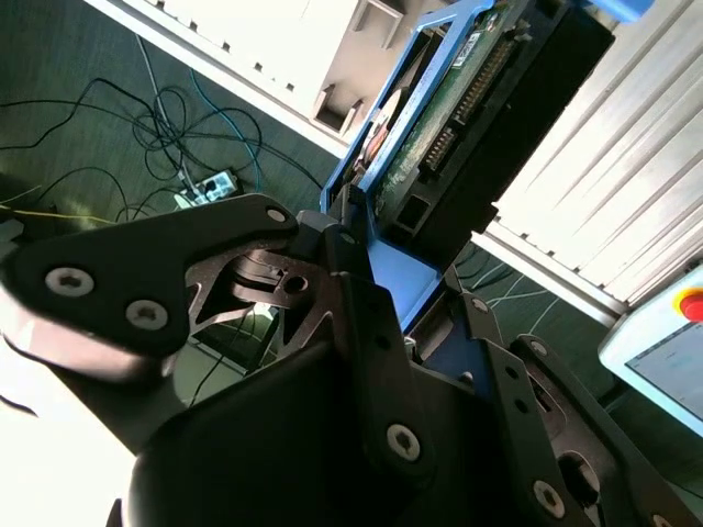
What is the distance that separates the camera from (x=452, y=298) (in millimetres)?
135

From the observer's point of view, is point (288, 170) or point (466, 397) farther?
point (288, 170)

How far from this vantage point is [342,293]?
0.09 m

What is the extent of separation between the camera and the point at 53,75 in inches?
55.41

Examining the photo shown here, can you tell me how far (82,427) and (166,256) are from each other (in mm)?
31

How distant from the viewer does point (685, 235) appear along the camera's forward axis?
483 millimetres

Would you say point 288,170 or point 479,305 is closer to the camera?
point 479,305

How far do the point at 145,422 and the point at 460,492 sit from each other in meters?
0.05

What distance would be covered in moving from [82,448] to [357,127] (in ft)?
1.47

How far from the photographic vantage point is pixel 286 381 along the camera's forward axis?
0.07 meters

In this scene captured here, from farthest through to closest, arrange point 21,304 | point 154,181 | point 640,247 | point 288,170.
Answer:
point 154,181
point 288,170
point 640,247
point 21,304

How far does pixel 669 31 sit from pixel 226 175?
1293 mm

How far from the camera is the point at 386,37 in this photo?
16.69 inches

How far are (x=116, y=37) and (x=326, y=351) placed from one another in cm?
159.0

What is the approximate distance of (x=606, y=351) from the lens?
1.753 ft

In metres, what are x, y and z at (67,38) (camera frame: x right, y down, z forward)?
(-0.885, -0.697, 1.347)

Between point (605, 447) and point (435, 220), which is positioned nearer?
point (605, 447)

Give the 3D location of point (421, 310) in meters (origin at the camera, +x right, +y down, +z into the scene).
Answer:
(0.023, 0.016, 0.139)

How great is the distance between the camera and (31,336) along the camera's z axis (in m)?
0.06

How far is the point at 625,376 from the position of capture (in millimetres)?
548

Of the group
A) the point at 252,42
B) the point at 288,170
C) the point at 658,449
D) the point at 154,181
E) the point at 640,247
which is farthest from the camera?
the point at 658,449

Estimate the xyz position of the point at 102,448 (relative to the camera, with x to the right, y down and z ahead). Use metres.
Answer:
(-0.036, 0.027, 0.063)
